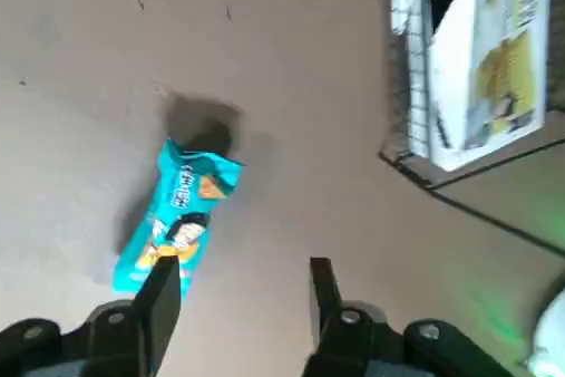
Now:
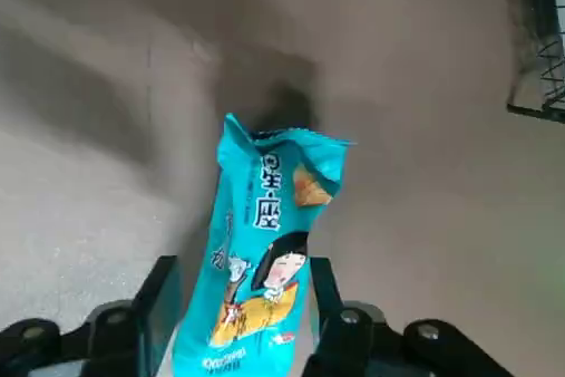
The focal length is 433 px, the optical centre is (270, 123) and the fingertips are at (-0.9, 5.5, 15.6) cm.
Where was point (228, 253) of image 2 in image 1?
[154, 217]
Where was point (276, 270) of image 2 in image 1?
[183, 231]
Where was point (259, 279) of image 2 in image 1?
[170, 234]
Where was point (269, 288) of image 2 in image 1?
[176, 241]
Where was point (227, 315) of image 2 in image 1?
[148, 250]
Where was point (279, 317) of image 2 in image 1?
[182, 259]
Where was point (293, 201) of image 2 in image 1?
[198, 194]
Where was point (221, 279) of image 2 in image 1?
[147, 230]
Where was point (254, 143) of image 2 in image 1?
[180, 156]
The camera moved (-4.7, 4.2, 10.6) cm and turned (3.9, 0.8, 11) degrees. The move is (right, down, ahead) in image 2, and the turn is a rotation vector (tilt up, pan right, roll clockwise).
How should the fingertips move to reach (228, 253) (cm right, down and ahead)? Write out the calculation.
Same point in image 1: (154, 217)
Lens distortion: small
Corrected for the turn = (154, 217) rotated by (-3.9, -0.8, -11) degrees = (169, 270)
Parallax in x = 169 - 228 = -59 px
Pixels from centre = 169 - 270 = -101 px
Depth = (focal length * move right - pixels from centre * move ahead) / parallax = (433 * (-4.7) - (-101) * 10.6) / (-59) = (-2035.1 - (-1070.6)) / (-59) = -964.5 / (-59) = 16.3 cm
Right of the camera = (x - centre x) * depth / focal length = (228 - 270) * 16.3 / 433 = -1.6 cm
Down from the camera = (y - centre y) * depth / focal length = (253 - 123) * 16.3 / 433 = 4.9 cm
Offset = (right, down, depth) - fingertips = (-1.6, 4.9, 16.3) - (-0.9, 5.5, 15.6) = (-0.7, -0.6, 0.7) cm
Between the fingers? maybe
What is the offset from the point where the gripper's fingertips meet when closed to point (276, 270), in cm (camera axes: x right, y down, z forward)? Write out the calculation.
Same point in image 1: (183, 231)
Lens distortion: small
Corrected for the turn = (183, 231) rotated by (-3.9, -0.8, -11) degrees = (200, 279)
Parallax in x = 200 - 276 = -76 px
Pixels from centre = 200 - 270 = -70 px
Depth = (focal length * move right - pixels from centre * move ahead) / parallax = (433 * (-4.7) - (-70) * 10.6) / (-76) = (-2035.1 - (-742)) / (-76) = -1293.1 / (-76) = 17.0 cm
Right of the camera = (x - centre x) * depth / focal length = (276 - 270) * 17.0 / 433 = 0.2 cm
Down from the camera = (y - centre y) * depth / focal length = (270 - 123) * 17.0 / 433 = 5.8 cm
Offset = (right, down, depth) - fingertips = (0.2, 5.8, 17.0) - (-0.9, 5.5, 15.6) = (1.1, 0.3, 1.4) cm
Between the fingers? maybe
